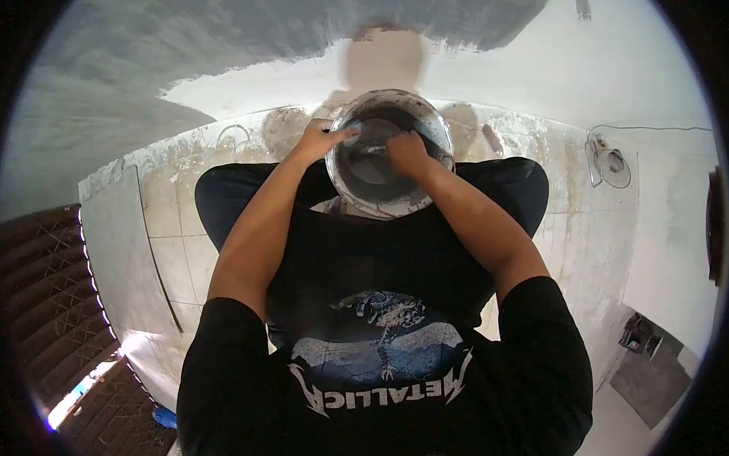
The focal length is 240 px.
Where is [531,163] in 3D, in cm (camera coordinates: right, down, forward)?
(34.6, -13.1, 39.0)

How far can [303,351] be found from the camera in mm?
250

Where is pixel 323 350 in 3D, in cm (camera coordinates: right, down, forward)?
(-5.1, 15.2, 26.6)

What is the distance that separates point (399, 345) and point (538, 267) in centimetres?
24.4

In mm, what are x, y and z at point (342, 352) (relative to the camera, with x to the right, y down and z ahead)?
(-27, 155, 267)

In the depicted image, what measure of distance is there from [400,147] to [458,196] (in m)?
0.170

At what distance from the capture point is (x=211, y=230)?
426mm

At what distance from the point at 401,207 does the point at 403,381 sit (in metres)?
0.395

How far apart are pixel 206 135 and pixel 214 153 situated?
0.114 meters

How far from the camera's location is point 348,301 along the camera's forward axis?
361 millimetres

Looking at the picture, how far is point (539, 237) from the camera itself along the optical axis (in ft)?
3.329

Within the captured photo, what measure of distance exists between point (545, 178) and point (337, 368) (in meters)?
0.527

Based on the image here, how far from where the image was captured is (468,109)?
2.950ft

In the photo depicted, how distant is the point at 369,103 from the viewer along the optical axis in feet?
1.590

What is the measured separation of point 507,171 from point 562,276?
1191 millimetres

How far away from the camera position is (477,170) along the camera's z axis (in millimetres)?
461

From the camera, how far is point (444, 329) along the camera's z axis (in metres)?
0.263

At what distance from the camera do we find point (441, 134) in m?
0.504
